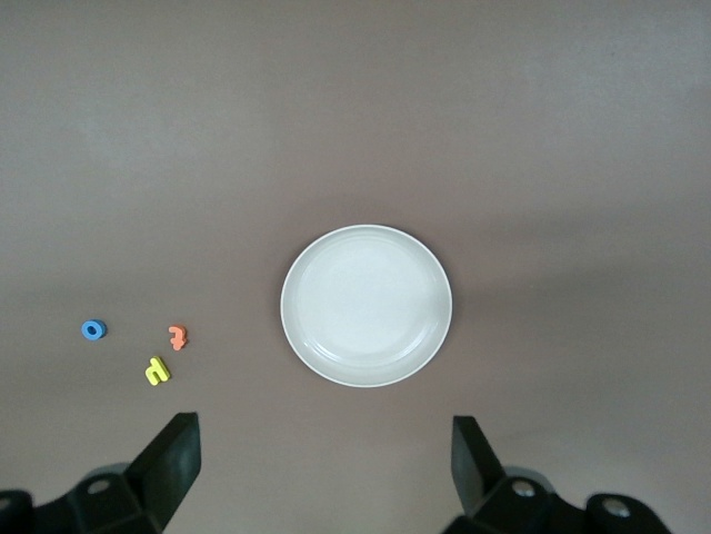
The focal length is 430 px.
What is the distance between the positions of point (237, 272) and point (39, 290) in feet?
0.801

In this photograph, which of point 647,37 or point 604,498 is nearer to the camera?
point 604,498

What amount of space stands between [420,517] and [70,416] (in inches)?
19.33

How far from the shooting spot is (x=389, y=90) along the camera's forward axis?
0.462 m

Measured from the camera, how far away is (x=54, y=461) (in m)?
0.575

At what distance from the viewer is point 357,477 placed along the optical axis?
58.1 cm

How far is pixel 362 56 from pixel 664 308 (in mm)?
466

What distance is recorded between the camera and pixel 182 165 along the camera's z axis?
0.481 meters

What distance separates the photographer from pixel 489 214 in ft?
1.622

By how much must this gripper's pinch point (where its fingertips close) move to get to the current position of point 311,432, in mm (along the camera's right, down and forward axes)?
(-50, 155, 400)

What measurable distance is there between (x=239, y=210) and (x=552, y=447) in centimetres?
50.5

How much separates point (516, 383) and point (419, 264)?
0.204 m

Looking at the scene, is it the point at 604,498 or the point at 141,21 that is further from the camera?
the point at 141,21

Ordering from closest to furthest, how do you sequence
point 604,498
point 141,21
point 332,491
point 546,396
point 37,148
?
point 604,498 → point 141,21 → point 37,148 → point 546,396 → point 332,491

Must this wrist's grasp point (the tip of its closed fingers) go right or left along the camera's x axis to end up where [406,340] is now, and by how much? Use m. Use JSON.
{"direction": "right", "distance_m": 0.069}

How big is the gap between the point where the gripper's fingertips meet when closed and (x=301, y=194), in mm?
360

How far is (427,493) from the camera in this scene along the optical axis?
0.587 m

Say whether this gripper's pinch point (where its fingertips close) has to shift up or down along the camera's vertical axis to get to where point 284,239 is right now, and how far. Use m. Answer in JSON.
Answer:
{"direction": "up", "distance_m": 0.093}

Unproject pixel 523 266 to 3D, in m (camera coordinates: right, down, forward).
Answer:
(0.197, -0.003, 0.509)

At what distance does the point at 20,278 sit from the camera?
512mm

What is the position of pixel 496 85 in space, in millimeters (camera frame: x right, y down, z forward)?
(148, -198, 460)

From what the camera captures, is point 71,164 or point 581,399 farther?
point 581,399

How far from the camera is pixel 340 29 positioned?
1.467ft

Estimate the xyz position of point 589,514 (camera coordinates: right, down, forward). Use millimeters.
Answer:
(53, 56, 97)

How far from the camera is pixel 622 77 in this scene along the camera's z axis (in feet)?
1.505

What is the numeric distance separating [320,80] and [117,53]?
8.57 inches

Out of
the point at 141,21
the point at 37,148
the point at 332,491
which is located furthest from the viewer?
the point at 332,491
